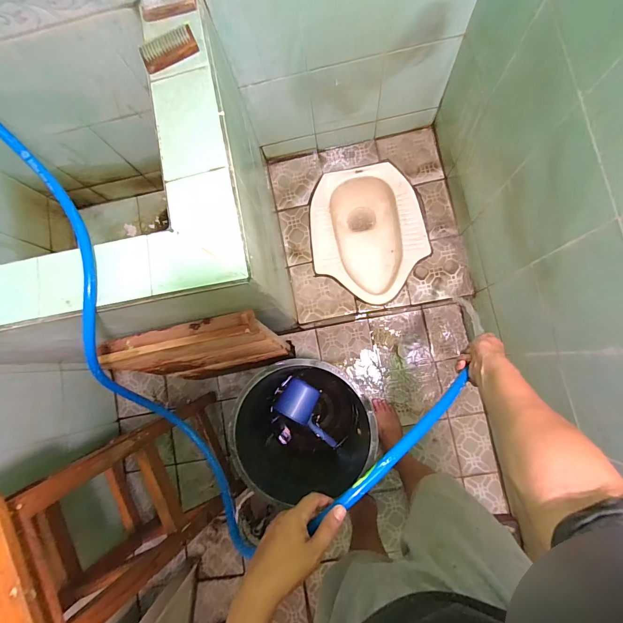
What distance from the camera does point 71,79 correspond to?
0.848 meters

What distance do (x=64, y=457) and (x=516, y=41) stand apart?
1.666 metres

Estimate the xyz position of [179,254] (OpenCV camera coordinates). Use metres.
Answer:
(-0.224, -0.096, 0.584)

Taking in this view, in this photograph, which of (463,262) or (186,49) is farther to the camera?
(463,262)

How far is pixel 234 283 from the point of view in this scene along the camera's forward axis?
57.0 centimetres

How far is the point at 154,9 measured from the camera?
653 mm

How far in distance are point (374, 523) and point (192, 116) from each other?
121.8 centimetres

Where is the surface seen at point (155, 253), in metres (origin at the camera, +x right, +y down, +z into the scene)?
(-0.266, -0.100, 0.590)

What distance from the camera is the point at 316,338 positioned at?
132.1cm

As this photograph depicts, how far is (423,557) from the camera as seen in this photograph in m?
0.567

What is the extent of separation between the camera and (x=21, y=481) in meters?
0.996

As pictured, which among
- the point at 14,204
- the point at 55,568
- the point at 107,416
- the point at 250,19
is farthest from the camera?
the point at 107,416

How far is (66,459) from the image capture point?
1.139m

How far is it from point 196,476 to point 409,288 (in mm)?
1097

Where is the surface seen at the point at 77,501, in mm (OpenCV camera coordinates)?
(-803, 652, 1183)

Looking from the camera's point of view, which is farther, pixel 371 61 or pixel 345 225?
pixel 345 225

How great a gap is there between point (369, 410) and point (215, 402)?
671 mm

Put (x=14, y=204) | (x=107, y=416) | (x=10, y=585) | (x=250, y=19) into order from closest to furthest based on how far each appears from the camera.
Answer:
(x=10, y=585), (x=250, y=19), (x=14, y=204), (x=107, y=416)

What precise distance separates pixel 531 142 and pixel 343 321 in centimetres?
81.1

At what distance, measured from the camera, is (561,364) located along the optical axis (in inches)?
29.51

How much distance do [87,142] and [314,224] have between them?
0.739 m

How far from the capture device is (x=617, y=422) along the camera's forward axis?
62.1 cm

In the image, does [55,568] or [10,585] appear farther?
[55,568]
